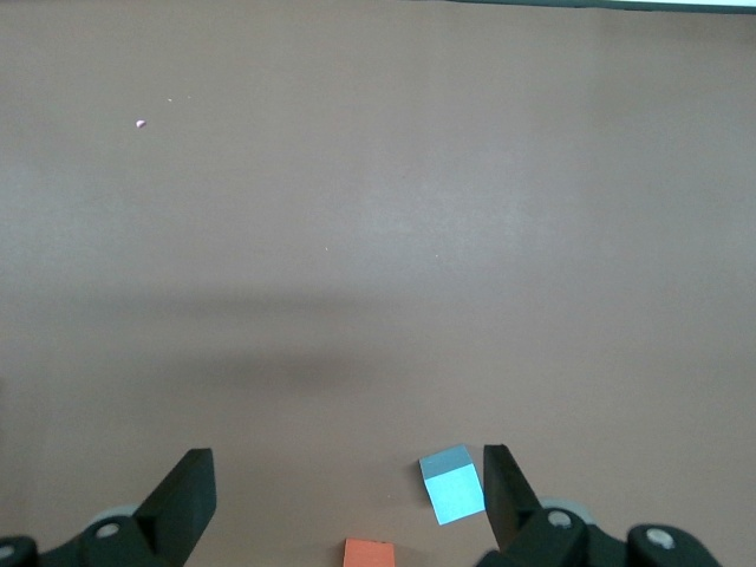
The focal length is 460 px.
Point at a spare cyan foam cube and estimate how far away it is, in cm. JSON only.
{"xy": [451, 484], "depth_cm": 53.1}
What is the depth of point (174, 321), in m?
0.57
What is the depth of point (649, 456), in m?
0.59
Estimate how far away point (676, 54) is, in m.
0.56
